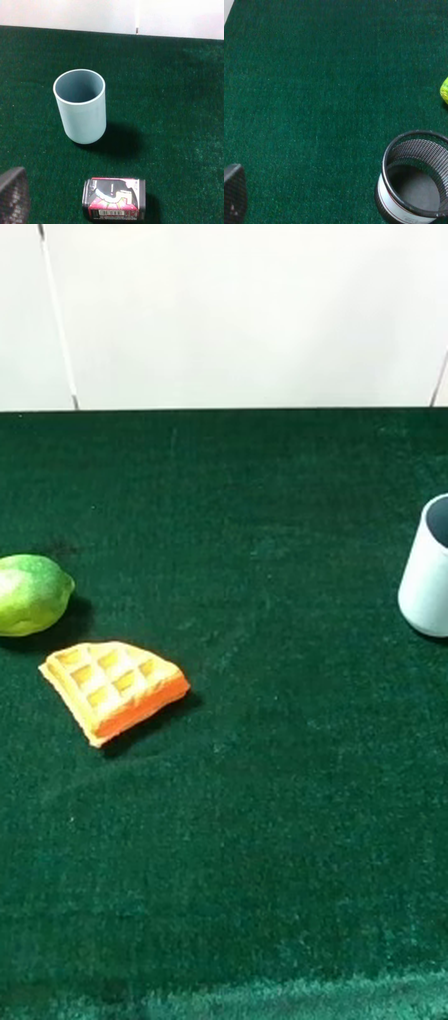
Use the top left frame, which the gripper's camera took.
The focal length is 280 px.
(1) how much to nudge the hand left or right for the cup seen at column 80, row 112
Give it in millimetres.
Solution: left by 65 millimeters
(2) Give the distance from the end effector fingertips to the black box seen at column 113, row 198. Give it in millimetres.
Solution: 241 millimeters
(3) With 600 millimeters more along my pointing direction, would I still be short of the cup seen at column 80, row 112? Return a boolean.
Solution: false
